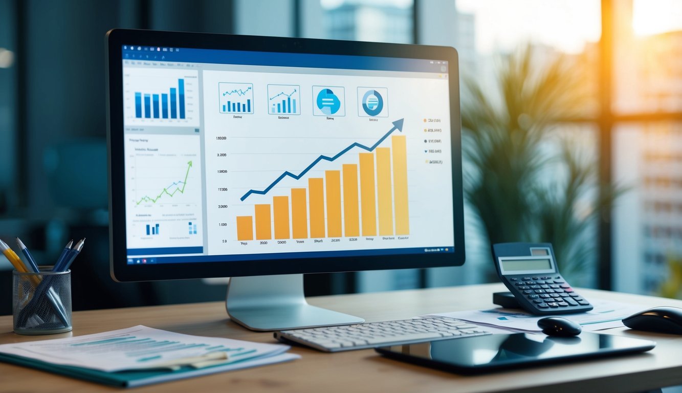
**Question:** Which is closer to the camera if you compare the spot at (378, 111) and the keyboard?
**Answer:** the keyboard

**Question:** Looking at this photo, what's the depth of the calculator?
**Answer:** 4.8 ft

**Question:** What distance is the computer monitor from the camera at?
**Answer:** 4.4 ft

**Question:** Tell me how far into the scene the monitor stand sits, measured from the camera.
**Answer:** 4.7 ft

**Question:** Quick one: depth of the pen at (41, 285)?
**Answer:** 4.2 ft

**Question:** Taking 2 ft as the threshold, is the tablet beyond it from the camera? Return a boolean.
**Answer:** true

**Question:** Estimate depth: the spot at (316, 111).
**Answer:** 4.5 ft

